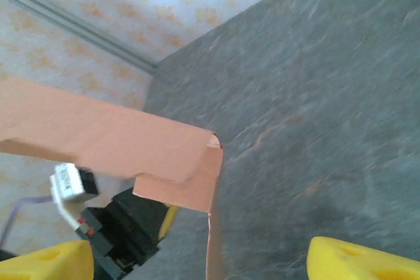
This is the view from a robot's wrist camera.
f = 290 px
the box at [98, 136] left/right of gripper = Left.
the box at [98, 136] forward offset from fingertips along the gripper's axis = 82mm.
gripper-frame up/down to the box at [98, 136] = Up by 2mm.
